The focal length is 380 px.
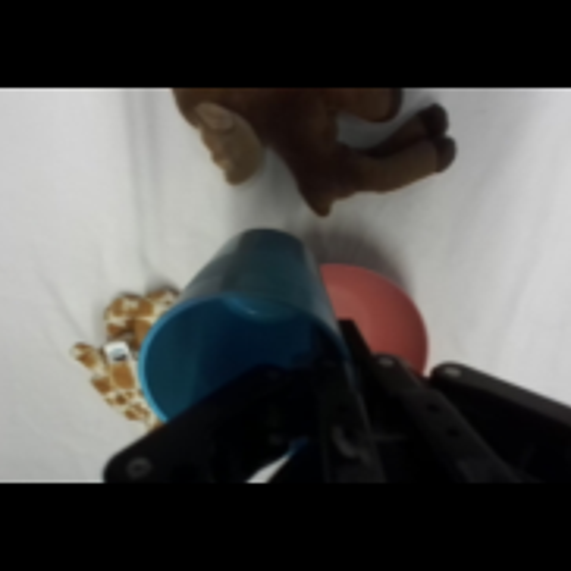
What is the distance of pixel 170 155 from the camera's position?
1.106 ft

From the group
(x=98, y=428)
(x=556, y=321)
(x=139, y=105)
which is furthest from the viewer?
(x=98, y=428)

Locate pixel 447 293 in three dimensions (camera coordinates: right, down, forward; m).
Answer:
(0.159, 0.008, 0.380)

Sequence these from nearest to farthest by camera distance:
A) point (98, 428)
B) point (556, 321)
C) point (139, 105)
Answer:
point (139, 105) → point (556, 321) → point (98, 428)

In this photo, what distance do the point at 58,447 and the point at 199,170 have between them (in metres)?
0.377

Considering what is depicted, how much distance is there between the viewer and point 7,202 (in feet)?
1.152

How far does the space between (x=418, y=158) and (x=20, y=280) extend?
392 mm

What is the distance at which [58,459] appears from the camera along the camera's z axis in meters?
0.456

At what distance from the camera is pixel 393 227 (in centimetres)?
35.9

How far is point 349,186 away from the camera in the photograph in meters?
0.302

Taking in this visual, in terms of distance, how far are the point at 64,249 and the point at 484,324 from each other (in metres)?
0.427

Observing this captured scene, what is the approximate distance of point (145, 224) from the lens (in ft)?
1.173

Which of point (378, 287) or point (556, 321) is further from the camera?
point (556, 321)

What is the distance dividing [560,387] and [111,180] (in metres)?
0.504

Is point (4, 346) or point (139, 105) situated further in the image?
point (4, 346)

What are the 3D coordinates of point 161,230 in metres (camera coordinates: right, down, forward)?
(-0.119, -0.053, 0.360)

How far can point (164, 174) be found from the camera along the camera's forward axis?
0.343 metres

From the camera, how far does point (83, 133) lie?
331mm

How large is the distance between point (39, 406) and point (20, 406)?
23 mm

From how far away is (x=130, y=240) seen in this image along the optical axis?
363mm

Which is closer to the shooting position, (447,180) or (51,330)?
(447,180)

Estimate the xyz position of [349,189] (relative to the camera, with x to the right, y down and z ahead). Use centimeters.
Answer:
(5.1, -7.6, 30.3)

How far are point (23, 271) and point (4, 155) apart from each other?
4.38 inches
